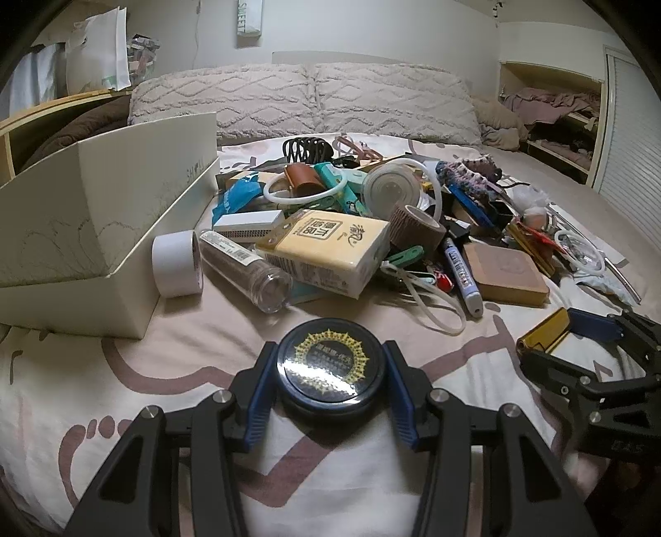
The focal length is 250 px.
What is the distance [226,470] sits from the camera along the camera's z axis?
0.153ft

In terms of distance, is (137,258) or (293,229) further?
(293,229)

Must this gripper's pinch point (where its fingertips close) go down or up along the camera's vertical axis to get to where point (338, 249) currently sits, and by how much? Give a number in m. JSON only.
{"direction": "up", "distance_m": 0.053}

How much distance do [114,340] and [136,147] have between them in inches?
4.78

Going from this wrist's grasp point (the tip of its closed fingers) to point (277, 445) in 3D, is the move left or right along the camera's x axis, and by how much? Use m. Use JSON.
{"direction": "left", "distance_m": 0.021}

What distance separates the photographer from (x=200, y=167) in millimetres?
242

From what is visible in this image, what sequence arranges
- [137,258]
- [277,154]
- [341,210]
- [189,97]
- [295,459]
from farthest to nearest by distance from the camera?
[189,97] > [277,154] > [341,210] > [137,258] > [295,459]

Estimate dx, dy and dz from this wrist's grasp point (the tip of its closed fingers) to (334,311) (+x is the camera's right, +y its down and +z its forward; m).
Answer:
(0.004, -0.018, 0.023)

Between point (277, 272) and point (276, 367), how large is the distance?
2.28 inches

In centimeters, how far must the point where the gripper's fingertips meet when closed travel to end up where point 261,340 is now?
3.7

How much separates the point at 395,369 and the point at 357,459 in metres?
0.041

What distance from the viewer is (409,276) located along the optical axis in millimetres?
153

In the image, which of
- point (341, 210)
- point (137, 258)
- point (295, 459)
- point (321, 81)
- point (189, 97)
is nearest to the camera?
point (295, 459)

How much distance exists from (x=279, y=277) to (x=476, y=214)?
215mm

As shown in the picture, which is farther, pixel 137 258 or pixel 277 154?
pixel 277 154

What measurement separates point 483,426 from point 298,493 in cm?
7.1

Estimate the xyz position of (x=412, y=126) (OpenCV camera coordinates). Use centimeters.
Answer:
(29.1, -53.9, 71.9)

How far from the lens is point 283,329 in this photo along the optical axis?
141mm

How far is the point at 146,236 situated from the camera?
0.131 metres

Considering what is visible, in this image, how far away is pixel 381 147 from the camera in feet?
1.612

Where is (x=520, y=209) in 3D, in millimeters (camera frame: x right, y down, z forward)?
(237, -91, 237)

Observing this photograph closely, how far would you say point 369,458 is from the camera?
8.4cm

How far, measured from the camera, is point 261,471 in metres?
0.077

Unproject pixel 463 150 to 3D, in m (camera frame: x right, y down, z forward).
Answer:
(0.362, -0.355, 0.542)

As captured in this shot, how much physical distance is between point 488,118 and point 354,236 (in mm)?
1346

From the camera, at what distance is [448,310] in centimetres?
15.3

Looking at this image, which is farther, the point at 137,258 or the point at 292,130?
the point at 292,130
